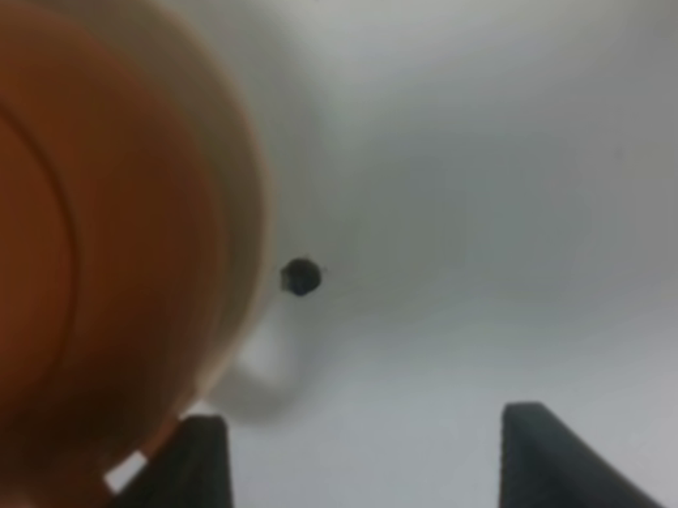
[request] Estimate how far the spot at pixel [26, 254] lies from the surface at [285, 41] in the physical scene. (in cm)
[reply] about 8.1 cm
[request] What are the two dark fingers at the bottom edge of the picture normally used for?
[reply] Gripping and picking things up
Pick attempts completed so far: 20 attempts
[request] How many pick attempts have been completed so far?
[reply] 20 attempts
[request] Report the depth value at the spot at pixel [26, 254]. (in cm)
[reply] about 10.9 cm
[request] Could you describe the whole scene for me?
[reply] A large, rounded orange-brown object with a paler rim fills the left side of this blurry close-up. Beside it is a small dark spot on a pale, mostly empty surface. Two dark gripper fingers poke in from the bottom edge.
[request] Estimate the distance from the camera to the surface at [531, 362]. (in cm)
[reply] about 18.3 cm
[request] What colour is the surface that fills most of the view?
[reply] White or pale grey
